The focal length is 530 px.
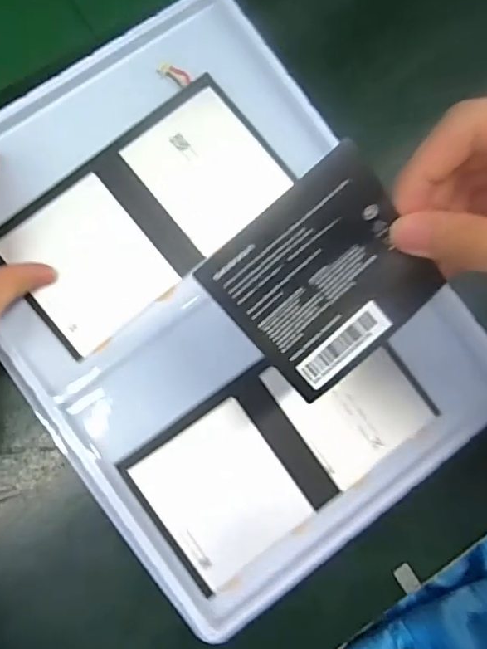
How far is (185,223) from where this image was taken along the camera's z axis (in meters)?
0.321

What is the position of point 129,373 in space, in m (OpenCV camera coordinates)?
(-0.067, 0.028, 0.309)

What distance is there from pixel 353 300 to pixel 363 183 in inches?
1.89

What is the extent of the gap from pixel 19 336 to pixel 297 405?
16.6 centimetres

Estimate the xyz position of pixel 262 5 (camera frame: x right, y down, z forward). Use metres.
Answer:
(0.012, -0.213, 0.361)

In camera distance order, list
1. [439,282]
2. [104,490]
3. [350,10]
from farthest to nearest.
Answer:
[350,10] > [104,490] > [439,282]

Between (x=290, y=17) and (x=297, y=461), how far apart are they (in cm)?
28.8

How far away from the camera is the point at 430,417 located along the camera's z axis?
0.330m

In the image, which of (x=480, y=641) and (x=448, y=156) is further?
(x=480, y=641)

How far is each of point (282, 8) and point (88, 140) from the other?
0.527ft

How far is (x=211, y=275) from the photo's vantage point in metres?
0.211

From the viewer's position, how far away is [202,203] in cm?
32.5

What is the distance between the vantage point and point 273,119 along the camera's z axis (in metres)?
0.337

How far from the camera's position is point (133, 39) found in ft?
1.060

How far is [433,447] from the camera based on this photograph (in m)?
0.326

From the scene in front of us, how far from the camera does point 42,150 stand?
31.4cm

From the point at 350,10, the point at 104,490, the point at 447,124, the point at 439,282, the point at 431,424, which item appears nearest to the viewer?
the point at 447,124

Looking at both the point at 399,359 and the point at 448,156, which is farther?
the point at 399,359

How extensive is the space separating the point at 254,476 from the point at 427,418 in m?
0.128

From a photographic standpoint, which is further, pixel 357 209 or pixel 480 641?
pixel 480 641

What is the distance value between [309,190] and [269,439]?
15.7 centimetres

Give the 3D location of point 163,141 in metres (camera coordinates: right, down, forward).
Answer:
(-0.049, -0.112, 0.326)

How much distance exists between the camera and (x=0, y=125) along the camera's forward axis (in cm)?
30.3
